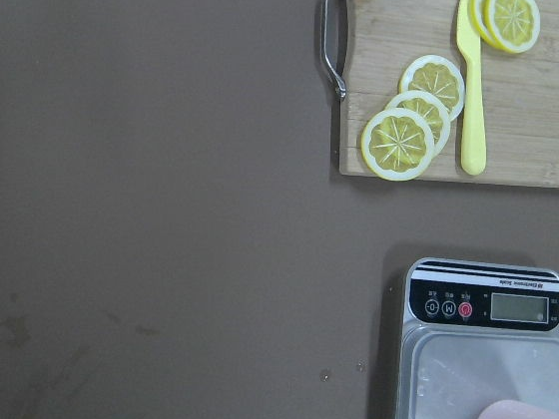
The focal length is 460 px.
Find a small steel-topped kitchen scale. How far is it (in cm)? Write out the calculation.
Location: (482, 344)
Endpoints: (484, 263), (484, 408)
Apparent size = 408 - 263 = 145 px
True size ~ 10.9 cm
Depth = focal length * true size / apparent size = 460 * 10.9 / 145 = 34.6 cm
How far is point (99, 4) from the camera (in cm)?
35.1
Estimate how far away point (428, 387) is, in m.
0.342
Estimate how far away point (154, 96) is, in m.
0.355
